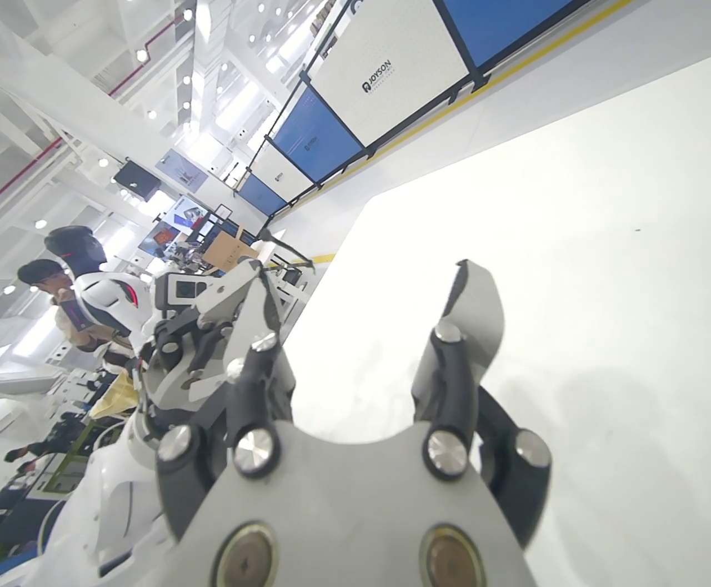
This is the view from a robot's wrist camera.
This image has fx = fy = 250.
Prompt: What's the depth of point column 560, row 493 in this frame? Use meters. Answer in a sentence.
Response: The distance between the lens and point column 560, row 493 is 0.18 meters.

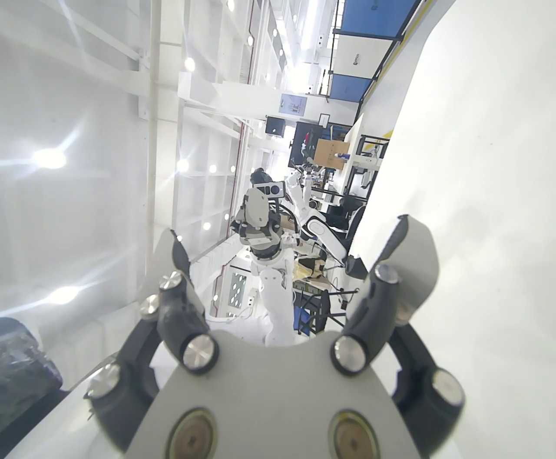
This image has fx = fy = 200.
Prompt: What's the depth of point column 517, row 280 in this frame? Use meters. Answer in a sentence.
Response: The distance between the lens and point column 517, row 280 is 0.16 meters.

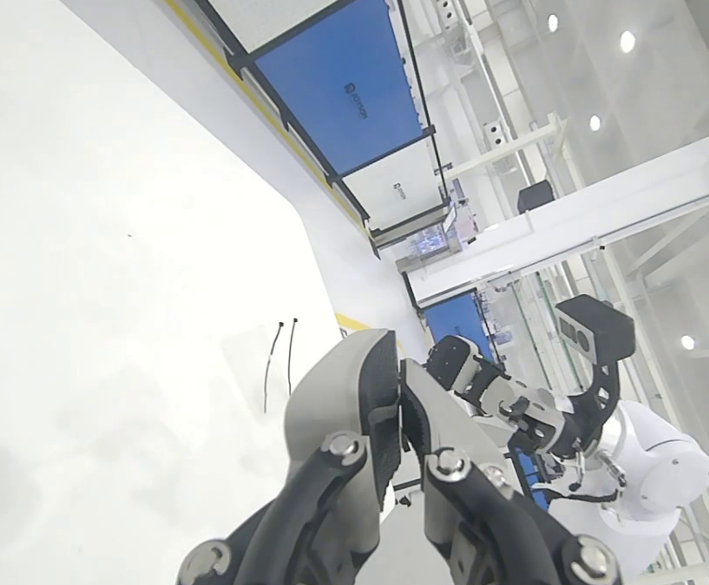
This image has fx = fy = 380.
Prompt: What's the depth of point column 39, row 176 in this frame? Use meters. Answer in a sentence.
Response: The distance between the lens and point column 39, row 176 is 0.29 meters.

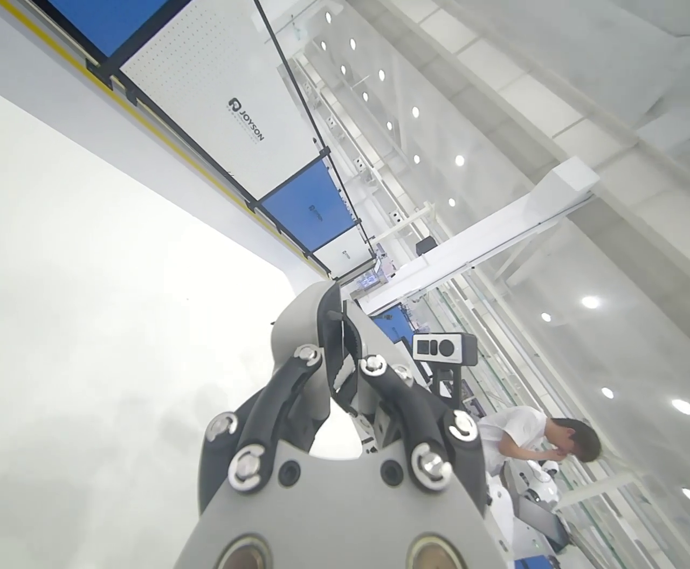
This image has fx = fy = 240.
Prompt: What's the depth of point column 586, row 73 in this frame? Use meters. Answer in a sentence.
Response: The distance between the lens and point column 586, row 73 is 2.41 meters.

